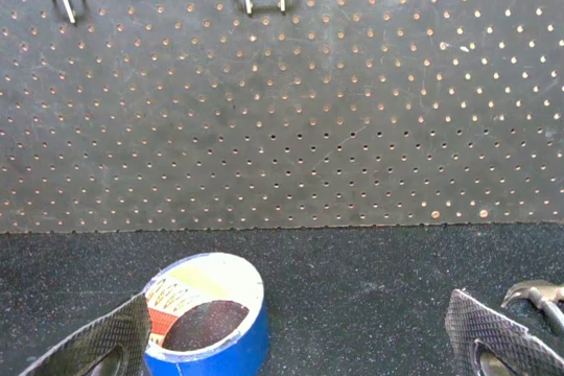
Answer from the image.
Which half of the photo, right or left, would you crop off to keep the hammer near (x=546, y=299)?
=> left
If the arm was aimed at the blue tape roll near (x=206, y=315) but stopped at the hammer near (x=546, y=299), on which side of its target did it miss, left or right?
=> right
